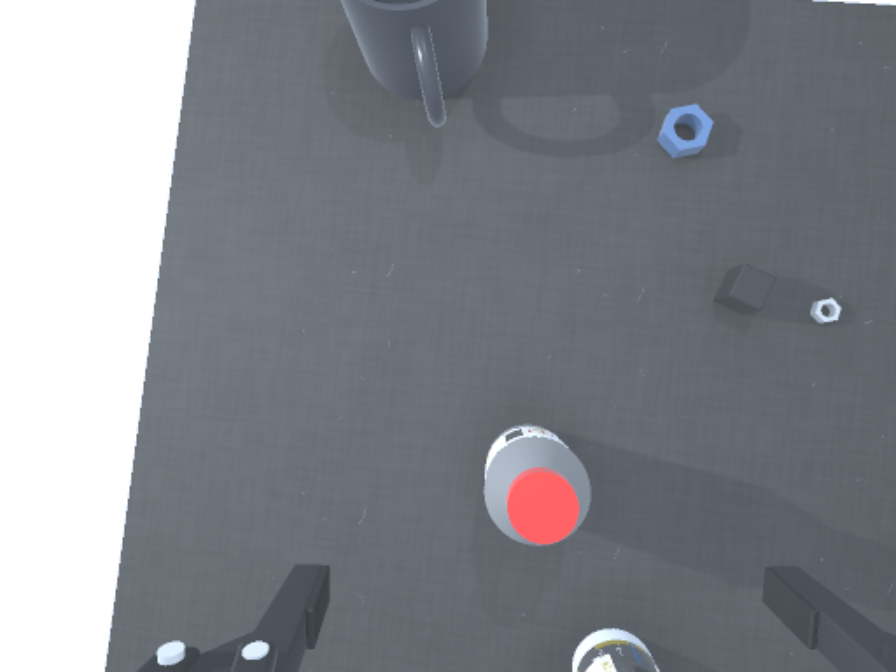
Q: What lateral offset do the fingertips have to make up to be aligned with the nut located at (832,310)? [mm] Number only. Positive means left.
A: -206
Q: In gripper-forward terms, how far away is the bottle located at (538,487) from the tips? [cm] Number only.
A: 10.6
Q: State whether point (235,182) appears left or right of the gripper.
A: left
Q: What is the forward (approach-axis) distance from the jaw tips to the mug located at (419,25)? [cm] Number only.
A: 17.9
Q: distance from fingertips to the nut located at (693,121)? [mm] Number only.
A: 313
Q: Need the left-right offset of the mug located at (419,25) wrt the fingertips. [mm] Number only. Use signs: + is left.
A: 35
